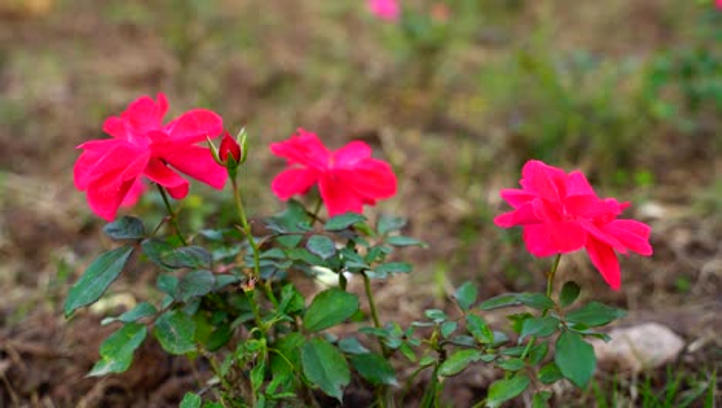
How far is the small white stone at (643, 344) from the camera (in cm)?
92.7
